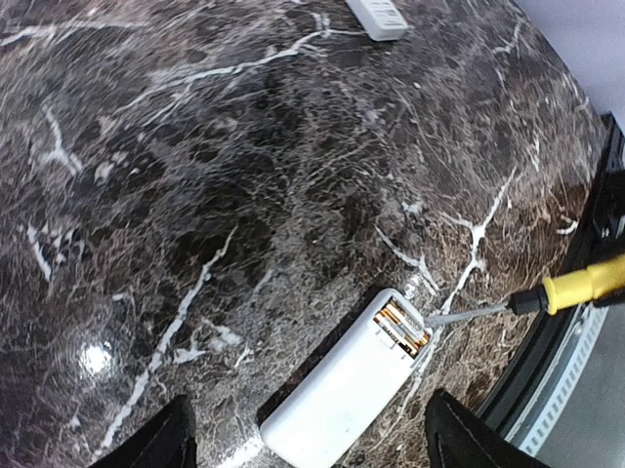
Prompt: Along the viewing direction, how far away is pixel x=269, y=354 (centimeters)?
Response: 20.1 cm

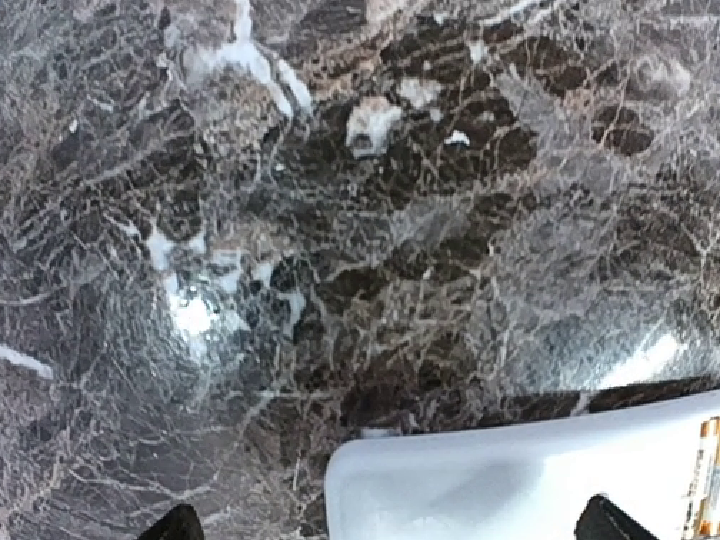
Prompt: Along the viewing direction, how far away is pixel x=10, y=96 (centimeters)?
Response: 12.7 cm

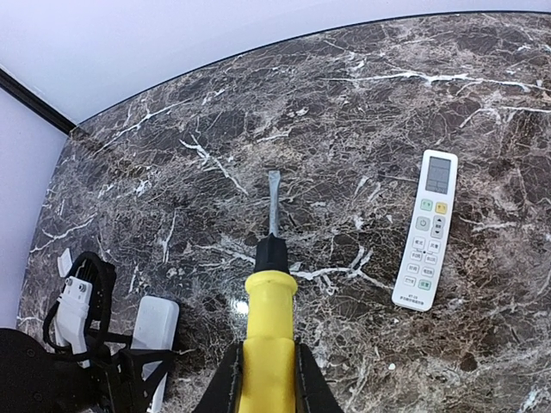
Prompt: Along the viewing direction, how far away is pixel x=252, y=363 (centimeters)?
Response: 7.9 cm

